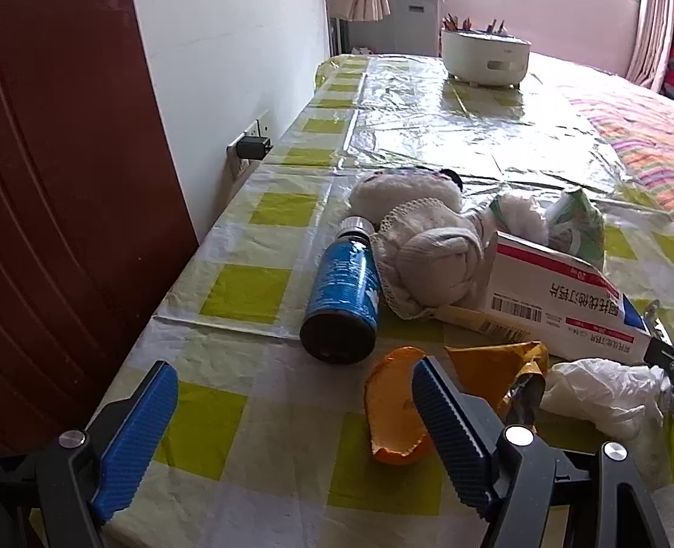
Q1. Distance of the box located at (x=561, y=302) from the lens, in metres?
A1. Approx. 0.203 m.

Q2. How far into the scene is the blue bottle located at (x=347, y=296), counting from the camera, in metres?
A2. Approx. 0.196 m.

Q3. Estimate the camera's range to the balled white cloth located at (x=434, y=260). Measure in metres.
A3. Approx. 0.214 m.

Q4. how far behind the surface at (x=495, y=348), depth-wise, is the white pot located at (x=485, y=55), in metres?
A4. Approx. 0.447 m.

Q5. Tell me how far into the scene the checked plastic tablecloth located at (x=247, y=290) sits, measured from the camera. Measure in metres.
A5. Approx. 0.258 m.

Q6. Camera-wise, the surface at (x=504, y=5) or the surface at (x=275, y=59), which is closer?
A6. The surface at (x=275, y=59).

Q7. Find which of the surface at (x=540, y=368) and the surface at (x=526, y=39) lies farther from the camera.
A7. The surface at (x=526, y=39).

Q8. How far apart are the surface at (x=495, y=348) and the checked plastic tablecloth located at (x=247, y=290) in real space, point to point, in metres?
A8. Approx. 0.169 m.

